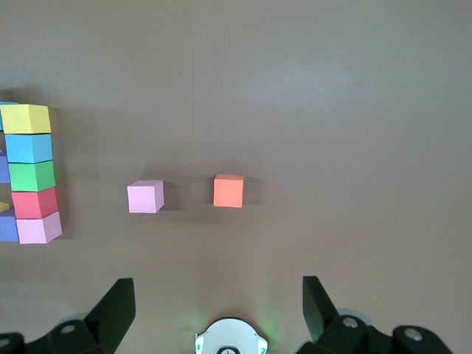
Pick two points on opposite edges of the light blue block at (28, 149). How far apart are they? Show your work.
Actual span ≈ 6.0 cm
Edge pixels: (28, 134), (29, 162)
Span in the image = √((29 − 28)² + (162 − 134)²) = 28 px
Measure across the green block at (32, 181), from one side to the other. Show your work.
Actual span ≈ 6.0 cm
Edge pixels: (31, 163), (33, 191)
Span in the image = √((33 − 31)² + (191 − 163)²) = 28 px
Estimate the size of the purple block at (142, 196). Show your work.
Actual span ≈ 7.4 cm
Edge pixels: (128, 197), (163, 196)
Span in the image = √((163 − 128)² + (197 − 196)²) = 35 px
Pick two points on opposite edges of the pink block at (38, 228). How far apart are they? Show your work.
Actual span ≈ 5.8 cm
Edge pixels: (37, 219), (42, 243)
Span in the image = √((42 − 37)² + (243 − 219)²) = 25 px
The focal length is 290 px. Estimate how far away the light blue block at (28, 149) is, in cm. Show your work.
Distance = focal length × actual span / span in the image = 290 × 6.0 / 28 = 62.1 cm
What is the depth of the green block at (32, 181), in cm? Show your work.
Distance = focal length × actual span / span in the image = 290 × 6.0 / 28 = 62.1 cm
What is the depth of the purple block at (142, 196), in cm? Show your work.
Distance = focal length × actual span / span in the image = 290 × 7.4 / 35 = 61.3 cm
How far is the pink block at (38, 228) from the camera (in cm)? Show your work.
Distance = focal length × actual span / span in the image = 290 × 5.8 / 25 = 67.3 cm
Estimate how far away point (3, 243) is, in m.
0.721
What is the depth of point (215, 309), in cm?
73.4
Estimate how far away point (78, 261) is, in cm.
72.3
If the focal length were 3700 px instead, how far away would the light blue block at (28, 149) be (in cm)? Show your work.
Distance = focal length × actual span / span in the image = 3700 × 6.0 / 28 = 792.9 cm
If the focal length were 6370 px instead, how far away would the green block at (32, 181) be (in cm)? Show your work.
Distance = focal length × actual span / span in the image = 6370 × 6.0 / 28 = 1365.0 cm
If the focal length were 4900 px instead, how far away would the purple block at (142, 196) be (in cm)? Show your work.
Distance = focal length × actual span / span in the image = 4900 × 7.4 / 35 = 1036.0 cm
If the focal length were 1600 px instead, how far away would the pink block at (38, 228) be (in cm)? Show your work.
Distance = focal length × actual span / span in the image = 1600 × 5.8 / 25 = 371.2 cm
